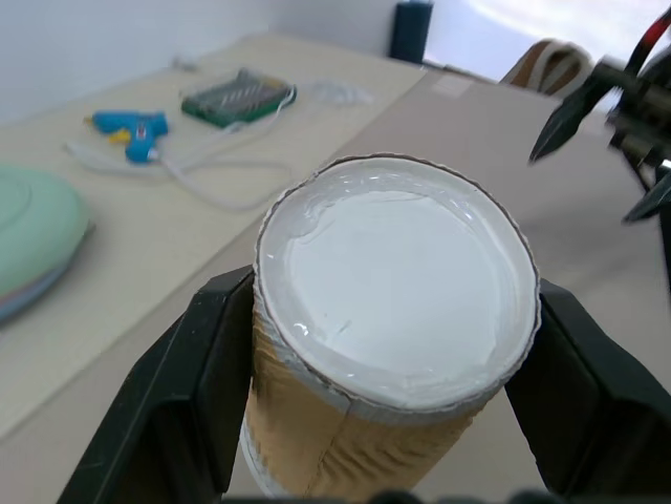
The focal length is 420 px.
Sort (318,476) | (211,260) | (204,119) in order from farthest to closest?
(204,119) → (211,260) → (318,476)

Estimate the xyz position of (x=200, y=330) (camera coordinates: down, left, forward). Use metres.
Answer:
(0.013, 0.023, 0.070)

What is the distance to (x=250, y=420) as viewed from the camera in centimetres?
9.6

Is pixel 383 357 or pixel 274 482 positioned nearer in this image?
pixel 383 357

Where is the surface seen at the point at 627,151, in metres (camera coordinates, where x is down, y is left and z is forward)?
(-0.070, -0.205, 0.289)

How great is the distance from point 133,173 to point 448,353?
501 mm

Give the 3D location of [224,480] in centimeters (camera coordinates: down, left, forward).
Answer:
(3.9, 1.9, 7.1)

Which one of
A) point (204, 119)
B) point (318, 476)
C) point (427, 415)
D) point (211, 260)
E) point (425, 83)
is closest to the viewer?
point (427, 415)

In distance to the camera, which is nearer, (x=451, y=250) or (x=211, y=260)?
(x=451, y=250)

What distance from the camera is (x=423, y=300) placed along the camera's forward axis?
0.07m

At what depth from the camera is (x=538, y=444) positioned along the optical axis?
0.251ft

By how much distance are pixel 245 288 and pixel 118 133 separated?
0.54m

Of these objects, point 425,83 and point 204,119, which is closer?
point 204,119

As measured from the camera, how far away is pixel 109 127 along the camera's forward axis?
538 mm

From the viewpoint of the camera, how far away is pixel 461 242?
81 mm

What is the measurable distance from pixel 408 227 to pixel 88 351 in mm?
313

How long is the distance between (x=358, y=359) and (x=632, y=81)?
0.32 metres

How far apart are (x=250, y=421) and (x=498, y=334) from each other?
0.06 m

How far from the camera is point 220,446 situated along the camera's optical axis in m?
0.07

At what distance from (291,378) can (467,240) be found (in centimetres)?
4.2

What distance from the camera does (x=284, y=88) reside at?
2.169 feet

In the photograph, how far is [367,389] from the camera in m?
0.06

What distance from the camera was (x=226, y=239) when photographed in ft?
1.36
